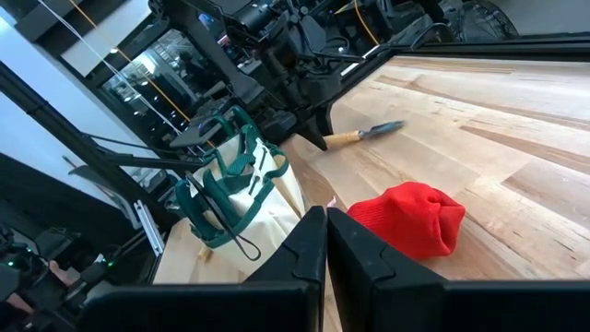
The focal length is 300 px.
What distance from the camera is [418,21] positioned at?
10.911ft

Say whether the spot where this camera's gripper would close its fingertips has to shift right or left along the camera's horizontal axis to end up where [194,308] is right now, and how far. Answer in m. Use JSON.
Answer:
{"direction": "left", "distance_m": 0.023}

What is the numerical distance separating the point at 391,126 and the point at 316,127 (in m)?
0.129

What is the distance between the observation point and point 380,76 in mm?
698

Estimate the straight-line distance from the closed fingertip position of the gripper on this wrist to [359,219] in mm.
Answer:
175

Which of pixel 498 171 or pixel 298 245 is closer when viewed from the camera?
pixel 298 245

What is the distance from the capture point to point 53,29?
3109 mm

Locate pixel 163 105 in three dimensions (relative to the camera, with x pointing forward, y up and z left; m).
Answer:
(3.569, 0.738, 1.660)

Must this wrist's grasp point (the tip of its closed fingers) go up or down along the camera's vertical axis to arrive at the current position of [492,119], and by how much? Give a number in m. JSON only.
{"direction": "up", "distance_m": 0.077}

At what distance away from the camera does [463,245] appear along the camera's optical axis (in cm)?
26.3

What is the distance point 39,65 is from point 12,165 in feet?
3.698

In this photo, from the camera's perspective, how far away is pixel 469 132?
36.9 cm

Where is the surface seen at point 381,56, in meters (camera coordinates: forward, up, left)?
(0.754, 0.279, -0.200)

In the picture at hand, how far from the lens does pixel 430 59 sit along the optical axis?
59.9 centimetres

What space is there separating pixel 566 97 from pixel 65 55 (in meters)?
4.217

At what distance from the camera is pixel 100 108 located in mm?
3366

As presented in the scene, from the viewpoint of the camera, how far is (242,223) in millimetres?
314

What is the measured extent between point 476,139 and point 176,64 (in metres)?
3.734

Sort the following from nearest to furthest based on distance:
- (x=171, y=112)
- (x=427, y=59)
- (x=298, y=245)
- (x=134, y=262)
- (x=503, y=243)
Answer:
(x=298, y=245) < (x=503, y=243) < (x=427, y=59) < (x=134, y=262) < (x=171, y=112)

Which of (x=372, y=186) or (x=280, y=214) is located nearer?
(x=280, y=214)

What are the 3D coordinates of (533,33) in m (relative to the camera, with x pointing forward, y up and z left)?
(2.050, 0.925, -1.602)

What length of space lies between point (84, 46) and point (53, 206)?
1.764 m

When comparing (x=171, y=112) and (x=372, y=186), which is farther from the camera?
(x=171, y=112)

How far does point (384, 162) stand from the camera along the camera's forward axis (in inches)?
16.98

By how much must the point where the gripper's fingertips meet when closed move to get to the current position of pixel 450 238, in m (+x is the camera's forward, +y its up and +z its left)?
(0.128, -0.038, -0.108)

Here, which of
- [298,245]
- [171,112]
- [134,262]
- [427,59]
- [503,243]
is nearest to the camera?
[298,245]

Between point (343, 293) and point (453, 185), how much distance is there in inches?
11.29
